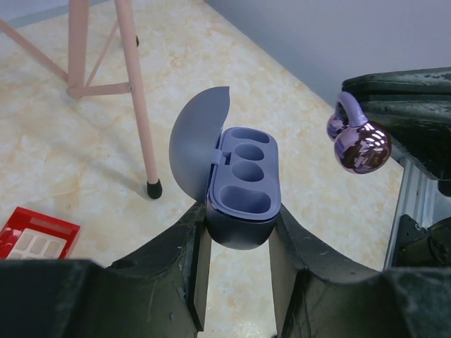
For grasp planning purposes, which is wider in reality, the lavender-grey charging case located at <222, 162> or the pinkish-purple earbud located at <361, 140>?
the lavender-grey charging case
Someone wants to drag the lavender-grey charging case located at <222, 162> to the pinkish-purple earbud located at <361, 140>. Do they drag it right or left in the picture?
right
